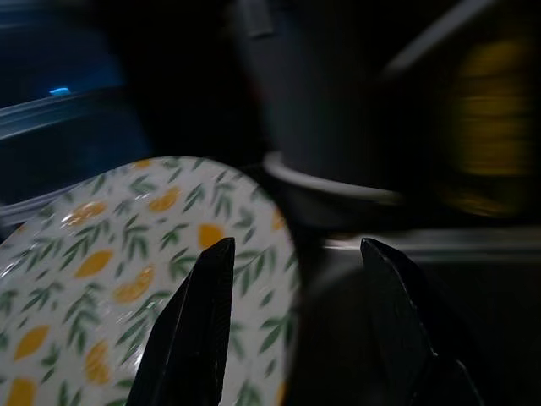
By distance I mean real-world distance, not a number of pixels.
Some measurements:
Going straight from point (x=255, y=267) to point (x=261, y=290) covers 0.5 inches.
When point (x=261, y=290) and point (x=252, y=381) are compared by camera distance, the farther is point (x=261, y=290).
A straight line from point (x=112, y=357) to point (x=30, y=134) would be 13.5 inches long.
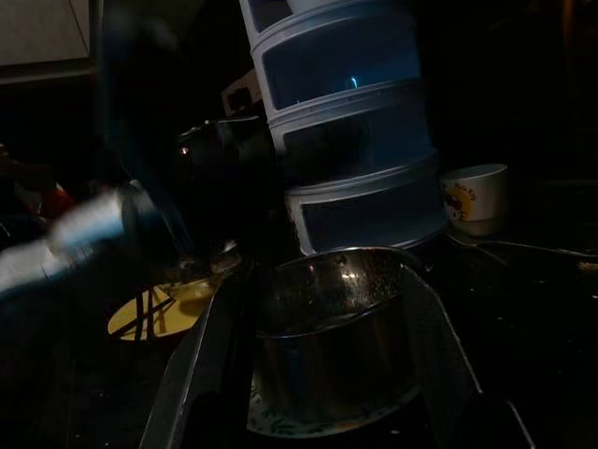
Going straight from point (x=481, y=186) to point (x=67, y=306) covers 17.5 inches.
When point (x=187, y=400) and point (x=290, y=412) are compared by camera distance, the farther is point (x=290, y=412).
A straight line from point (x=37, y=292) to point (x=187, y=400) would be 7.0 inches long.
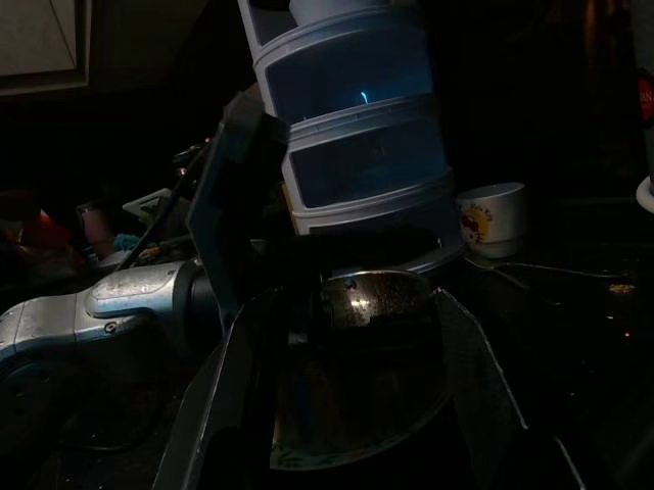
Going straight from point (x=36, y=344) to point (x=325, y=456) covers 6.4 inches.
When point (x=435, y=189) and point (x=325, y=456) are compared by camera distance, the farther is point (x=435, y=189).
A straight line from point (x=117, y=22) to point (x=435, y=189) would be 30.8 inches long.
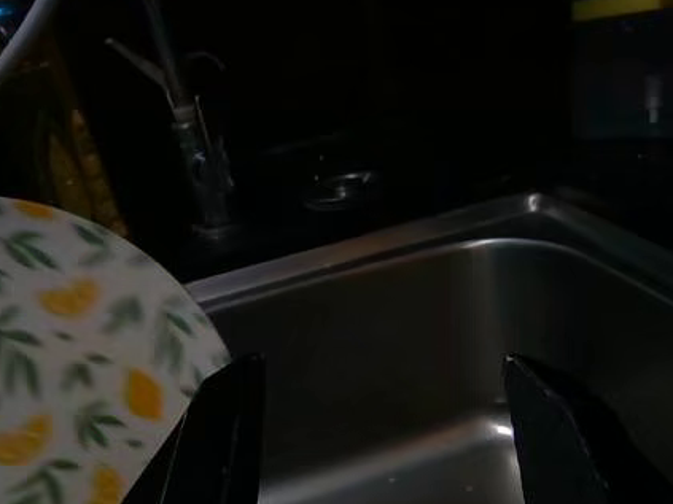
Going straight from point (x=552, y=256) to point (x=552, y=353) covers 2.8 inches.
When point (x=552, y=353) and point (x=121, y=275) are compared by camera distance, the farther is point (x=552, y=353).
A straight line from point (x=8, y=64) to point (x=153, y=414) would be 11.2 inches long.
